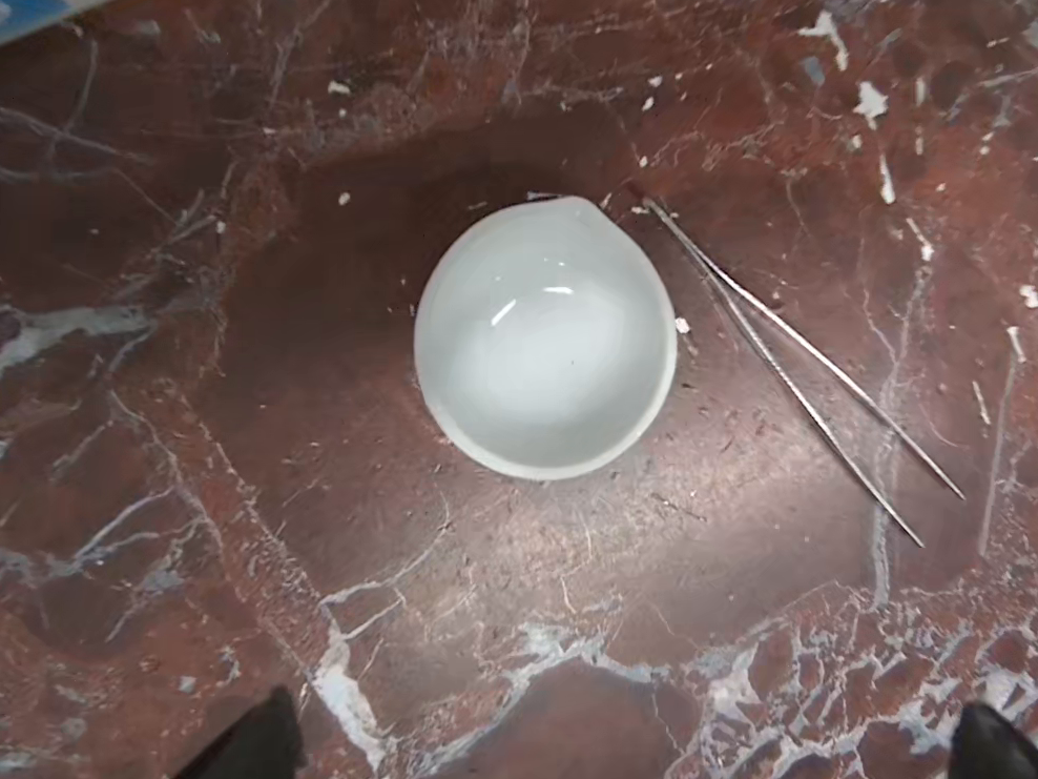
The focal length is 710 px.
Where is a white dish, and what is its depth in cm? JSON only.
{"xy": [543, 322], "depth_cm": 18.5}
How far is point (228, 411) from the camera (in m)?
0.187
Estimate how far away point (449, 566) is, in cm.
20.5
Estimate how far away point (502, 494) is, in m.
0.206
